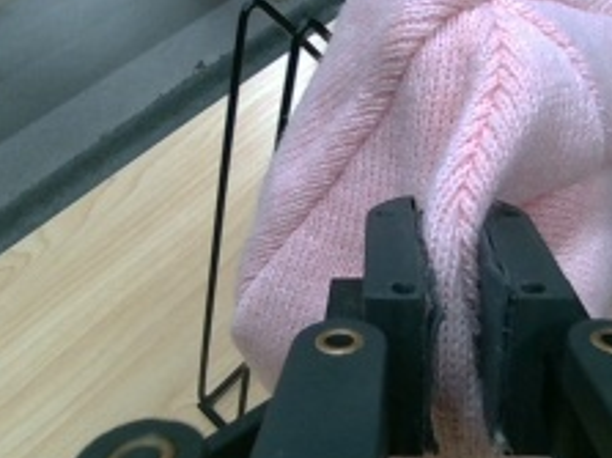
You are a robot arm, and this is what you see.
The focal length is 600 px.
Prompt: Is the pink hat near 514,116 nearer the camera than the spot at 160,108 is? (Y/N)
Response: Y

Prompt: What's the camera depth reading for the spot at 12,289?
Response: 38.4 cm

Prompt: Which sits in front relative to the camera, the spot at 355,154 or the spot at 102,374?
Response: The spot at 355,154

Prompt: Between the spot at 59,174 and the spot at 220,388, which is at greater depth?
Response: The spot at 59,174

